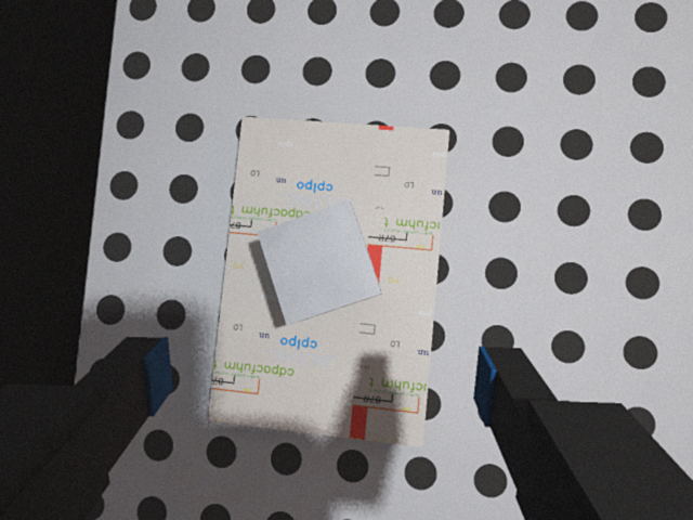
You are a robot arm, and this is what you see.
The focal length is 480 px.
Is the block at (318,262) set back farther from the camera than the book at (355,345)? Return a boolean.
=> false
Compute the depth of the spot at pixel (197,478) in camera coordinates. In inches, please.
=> 13.6in
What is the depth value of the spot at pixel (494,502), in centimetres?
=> 32.6cm
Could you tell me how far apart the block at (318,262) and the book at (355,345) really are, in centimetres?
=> 8.0cm
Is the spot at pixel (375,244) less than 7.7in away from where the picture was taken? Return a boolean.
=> false
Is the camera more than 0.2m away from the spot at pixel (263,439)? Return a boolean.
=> true
